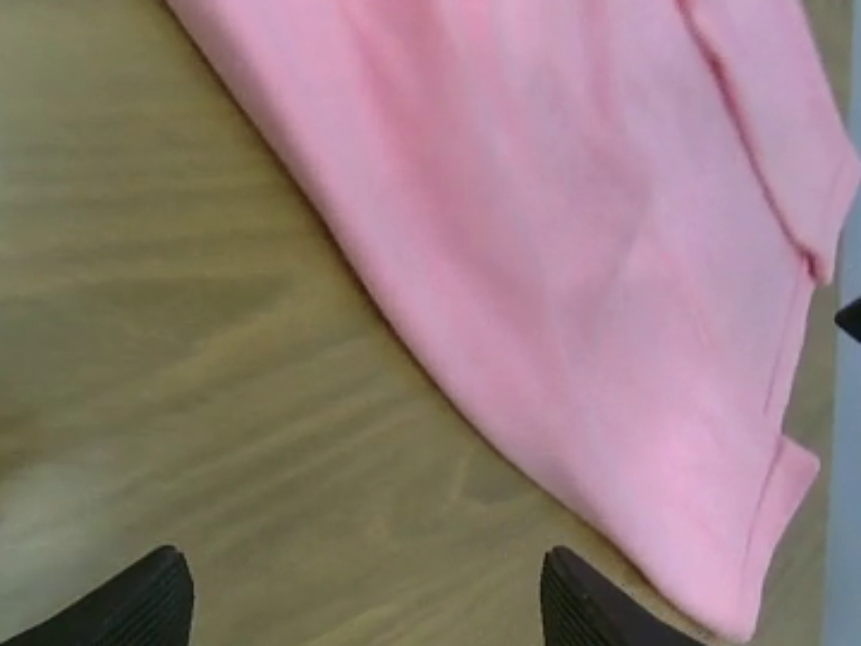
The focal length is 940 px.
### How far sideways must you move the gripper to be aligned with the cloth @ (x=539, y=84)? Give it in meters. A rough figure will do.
Best guess: 0.05 meters to the right.

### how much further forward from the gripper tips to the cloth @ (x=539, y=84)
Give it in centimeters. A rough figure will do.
17 centimeters along the approach axis.

